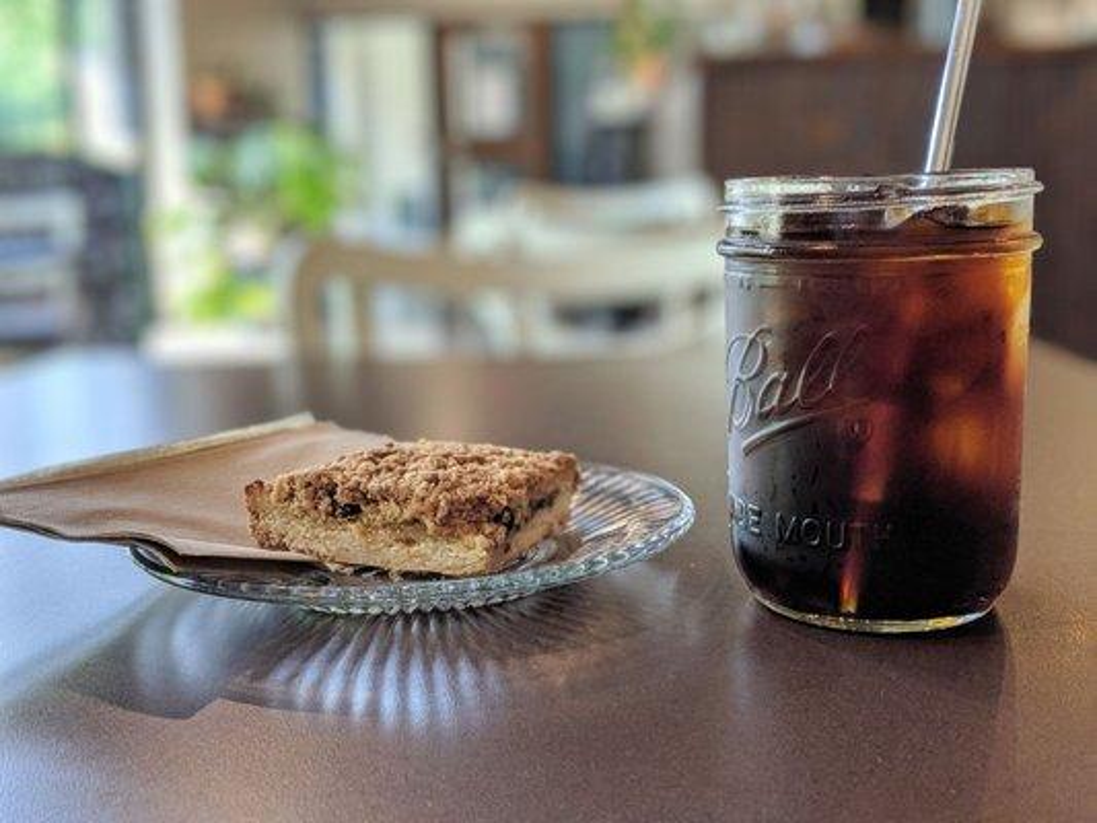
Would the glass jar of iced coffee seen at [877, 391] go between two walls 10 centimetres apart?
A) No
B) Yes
B) Yes

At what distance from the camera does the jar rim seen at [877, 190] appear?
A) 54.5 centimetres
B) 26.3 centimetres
A) 54.5 centimetres

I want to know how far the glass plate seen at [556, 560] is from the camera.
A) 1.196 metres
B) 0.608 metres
B) 0.608 metres

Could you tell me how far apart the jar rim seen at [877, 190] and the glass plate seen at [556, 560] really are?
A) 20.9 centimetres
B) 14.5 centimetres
B) 14.5 centimetres

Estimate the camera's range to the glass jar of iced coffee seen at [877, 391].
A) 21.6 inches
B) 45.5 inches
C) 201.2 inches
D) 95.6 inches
A) 21.6 inches

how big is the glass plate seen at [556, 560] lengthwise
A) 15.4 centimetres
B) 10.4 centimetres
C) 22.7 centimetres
A) 15.4 centimetres

